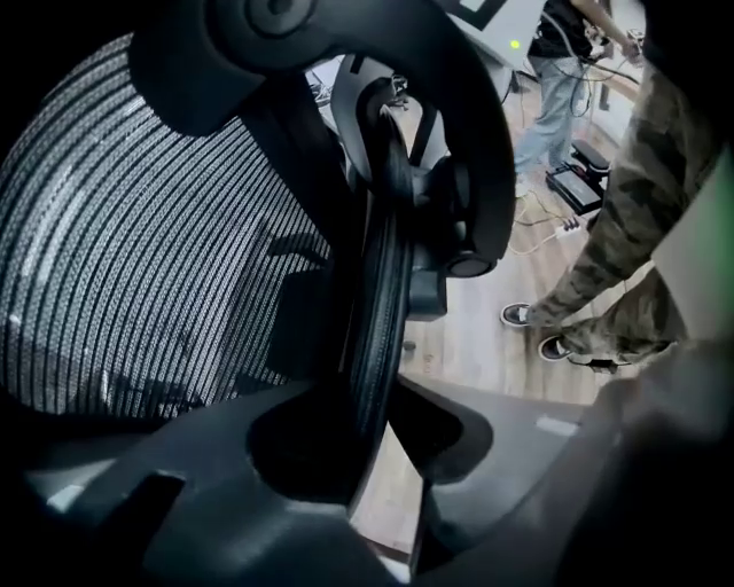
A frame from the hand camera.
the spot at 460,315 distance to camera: 0.824 m.
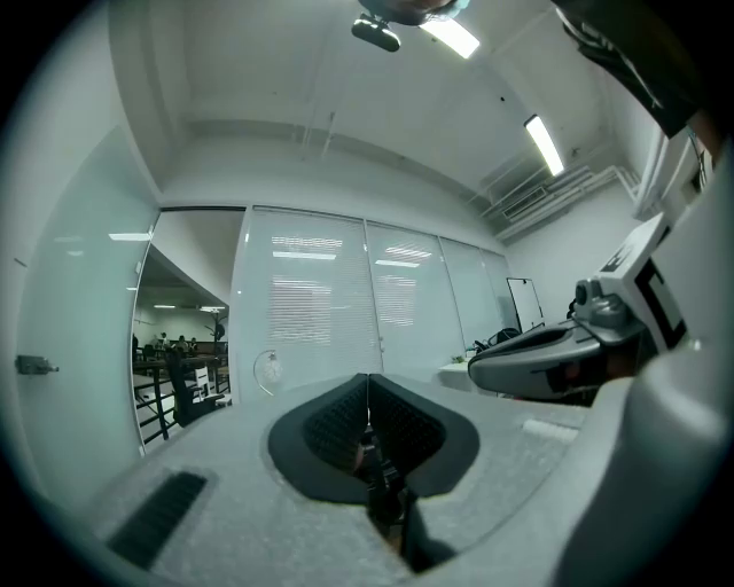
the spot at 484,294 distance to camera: 2.106 m.
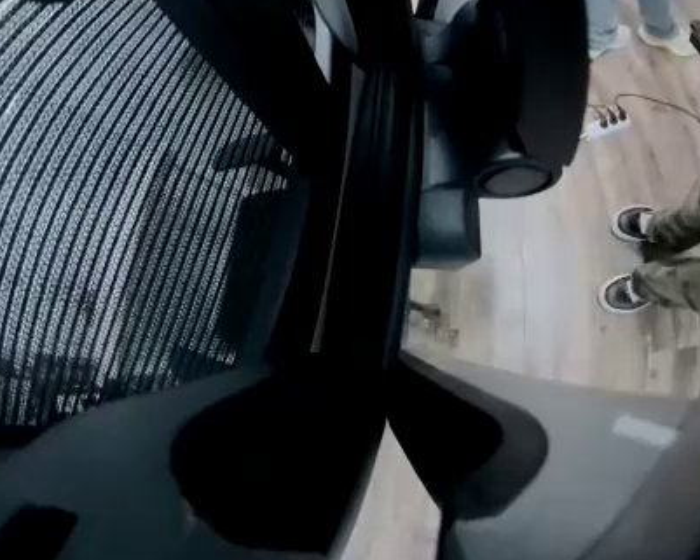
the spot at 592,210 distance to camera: 0.654 m.
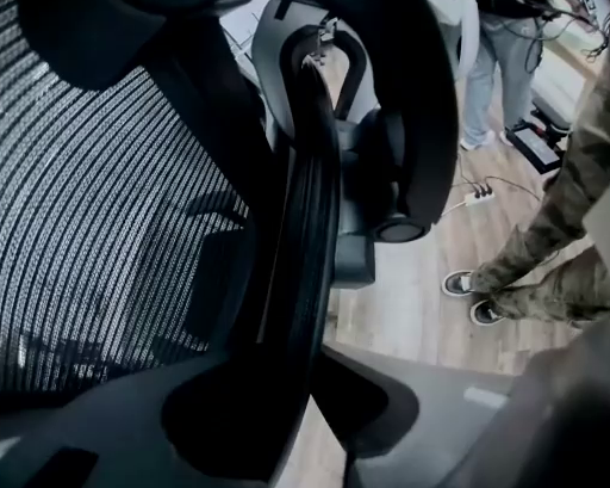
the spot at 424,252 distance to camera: 0.820 m.
